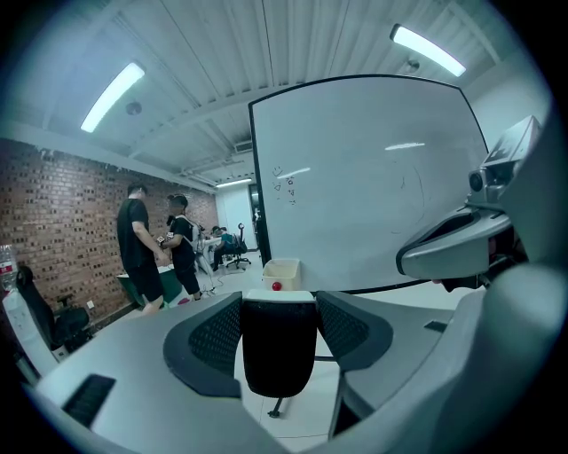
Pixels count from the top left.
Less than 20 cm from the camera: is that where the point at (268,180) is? no
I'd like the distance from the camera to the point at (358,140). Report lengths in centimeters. Approximately 39.9 cm.
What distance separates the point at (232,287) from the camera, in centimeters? About 229.8 cm.
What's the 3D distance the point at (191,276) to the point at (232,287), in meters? approx 0.982 m
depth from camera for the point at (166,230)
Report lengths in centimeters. Looks like 241.5 cm.
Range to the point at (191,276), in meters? 1.502 m or so.
